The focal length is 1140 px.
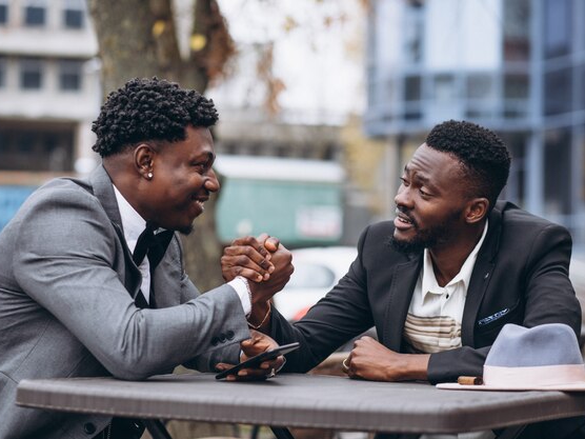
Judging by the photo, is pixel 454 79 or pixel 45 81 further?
pixel 45 81

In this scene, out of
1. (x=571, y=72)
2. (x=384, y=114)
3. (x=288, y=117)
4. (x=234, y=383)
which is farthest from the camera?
(x=288, y=117)

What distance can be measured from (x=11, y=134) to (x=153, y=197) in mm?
59059

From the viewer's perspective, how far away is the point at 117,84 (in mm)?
7112

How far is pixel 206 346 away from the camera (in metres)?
3.15

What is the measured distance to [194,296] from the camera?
3.90 m

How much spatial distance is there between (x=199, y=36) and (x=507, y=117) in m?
27.1

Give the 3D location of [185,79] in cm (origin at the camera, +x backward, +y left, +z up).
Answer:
(-767, 72, 94)

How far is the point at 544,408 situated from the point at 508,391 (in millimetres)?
196

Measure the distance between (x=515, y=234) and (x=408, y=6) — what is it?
31715 millimetres

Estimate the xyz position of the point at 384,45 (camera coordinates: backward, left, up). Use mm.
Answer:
(-37515, -3043, 5739)

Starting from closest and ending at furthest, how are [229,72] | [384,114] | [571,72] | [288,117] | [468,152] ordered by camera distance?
[468,152] < [229,72] < [571,72] < [384,114] < [288,117]

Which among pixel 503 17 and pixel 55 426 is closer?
pixel 55 426

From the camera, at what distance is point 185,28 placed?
11655mm

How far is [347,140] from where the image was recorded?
48706mm

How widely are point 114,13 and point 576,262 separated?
23.4 m

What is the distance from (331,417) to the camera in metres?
2.43

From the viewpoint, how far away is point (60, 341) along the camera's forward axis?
3185mm

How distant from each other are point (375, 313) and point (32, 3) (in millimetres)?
8311

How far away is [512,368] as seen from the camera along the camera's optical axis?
9.96 feet

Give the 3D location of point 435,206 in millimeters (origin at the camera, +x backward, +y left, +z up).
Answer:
(-3820, -480, 43)

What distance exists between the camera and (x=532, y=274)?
146 inches

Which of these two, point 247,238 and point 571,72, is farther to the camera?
point 571,72
